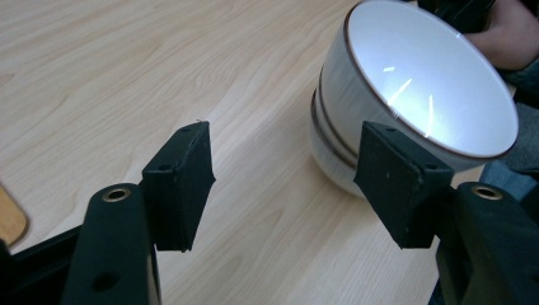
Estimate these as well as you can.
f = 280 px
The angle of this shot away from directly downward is 32 degrees.
